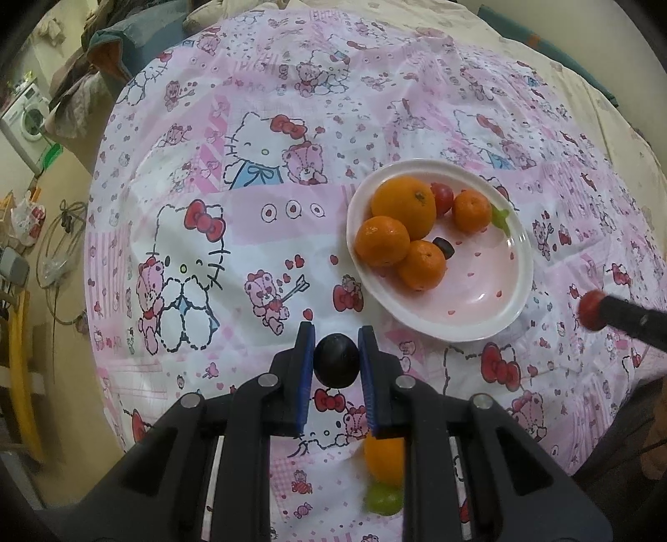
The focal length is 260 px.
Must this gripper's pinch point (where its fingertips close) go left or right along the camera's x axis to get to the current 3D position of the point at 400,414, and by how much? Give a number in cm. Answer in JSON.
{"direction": "right", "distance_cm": 2.0}

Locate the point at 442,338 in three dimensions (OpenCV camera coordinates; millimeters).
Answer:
(82, 54, 180)

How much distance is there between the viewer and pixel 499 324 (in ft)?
0.615

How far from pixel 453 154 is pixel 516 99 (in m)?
0.367

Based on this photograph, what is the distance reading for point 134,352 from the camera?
0.168m

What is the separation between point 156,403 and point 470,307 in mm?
288

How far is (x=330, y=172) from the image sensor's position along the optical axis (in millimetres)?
256

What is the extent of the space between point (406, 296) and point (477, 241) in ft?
0.368

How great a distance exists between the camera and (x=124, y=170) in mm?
225

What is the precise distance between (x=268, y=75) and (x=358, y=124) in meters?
0.167

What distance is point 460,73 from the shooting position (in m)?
0.342

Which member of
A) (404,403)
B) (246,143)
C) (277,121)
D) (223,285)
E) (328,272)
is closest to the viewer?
(404,403)

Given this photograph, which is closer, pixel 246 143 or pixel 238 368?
pixel 238 368

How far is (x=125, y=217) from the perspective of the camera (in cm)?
21.1

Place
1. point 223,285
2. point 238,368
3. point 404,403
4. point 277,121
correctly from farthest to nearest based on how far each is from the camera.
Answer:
point 277,121, point 223,285, point 238,368, point 404,403

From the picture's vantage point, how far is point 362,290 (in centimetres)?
21.3

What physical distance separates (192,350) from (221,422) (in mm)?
126

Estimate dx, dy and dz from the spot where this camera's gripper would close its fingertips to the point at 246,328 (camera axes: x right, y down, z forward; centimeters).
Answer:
(-6.8, 1.2, 5.4)

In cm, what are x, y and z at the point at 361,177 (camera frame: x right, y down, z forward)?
(2.8, -9.6, 26.1)

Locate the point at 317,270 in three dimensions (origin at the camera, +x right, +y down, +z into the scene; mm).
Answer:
(-15, 2, 212)

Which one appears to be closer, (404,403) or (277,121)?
(404,403)

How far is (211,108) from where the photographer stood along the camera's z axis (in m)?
0.260

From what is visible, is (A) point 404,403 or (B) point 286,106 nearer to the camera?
(A) point 404,403

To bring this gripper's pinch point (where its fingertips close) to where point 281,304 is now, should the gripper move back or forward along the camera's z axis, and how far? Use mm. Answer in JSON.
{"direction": "forward", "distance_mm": 65}

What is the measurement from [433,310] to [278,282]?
13.5 cm

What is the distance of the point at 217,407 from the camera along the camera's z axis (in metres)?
0.069

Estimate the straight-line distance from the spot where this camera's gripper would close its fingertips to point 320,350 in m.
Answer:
0.022
